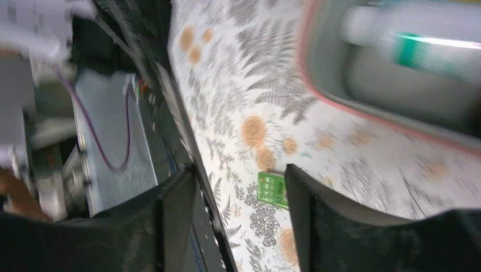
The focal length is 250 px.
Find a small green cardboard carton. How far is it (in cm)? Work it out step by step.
Pixel: (271, 183)
Edge pixels: (273, 173), (273, 204)
Size in the image = 204 − 173 = 31 px
Actual size ≈ 3.6 cm
Distance = focal length × actual size / size in the image = 250 × 3.6 / 31 = 29.0 cm
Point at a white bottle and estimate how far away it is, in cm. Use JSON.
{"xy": [423, 33], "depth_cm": 15.7}
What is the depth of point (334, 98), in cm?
16.5
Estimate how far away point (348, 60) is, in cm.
23.1
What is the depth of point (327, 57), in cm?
20.6
